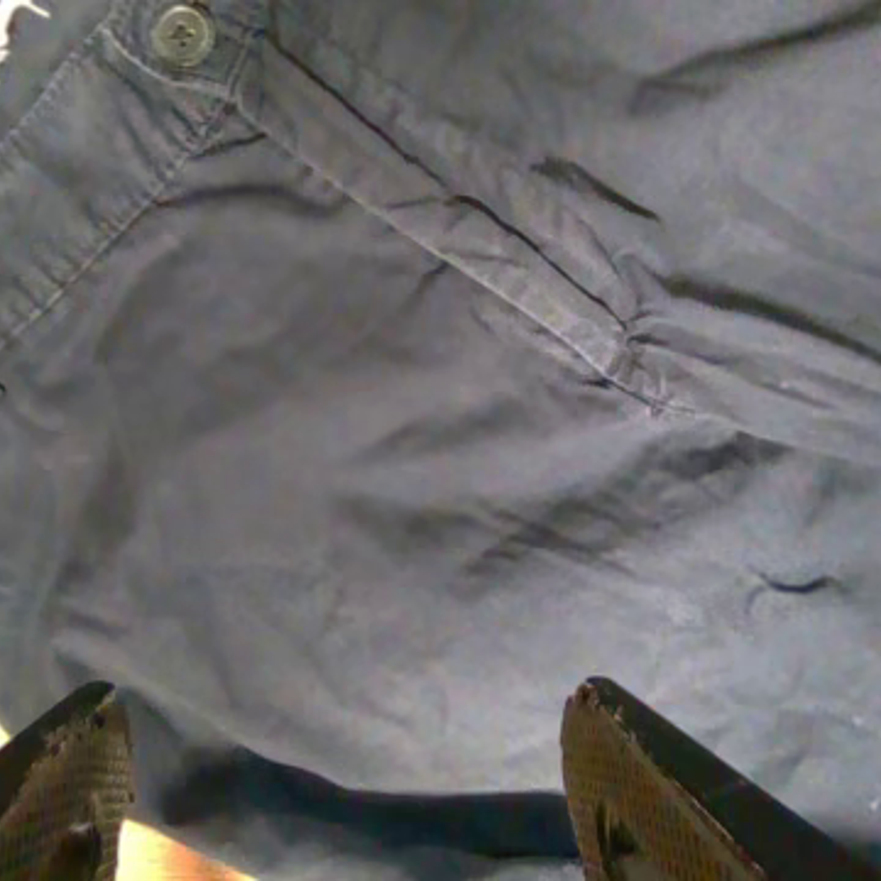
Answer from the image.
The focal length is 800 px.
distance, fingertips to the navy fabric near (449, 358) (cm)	17.2
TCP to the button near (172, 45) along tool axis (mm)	180
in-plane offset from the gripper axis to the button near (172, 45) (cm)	5.0 left, then 7.4 up
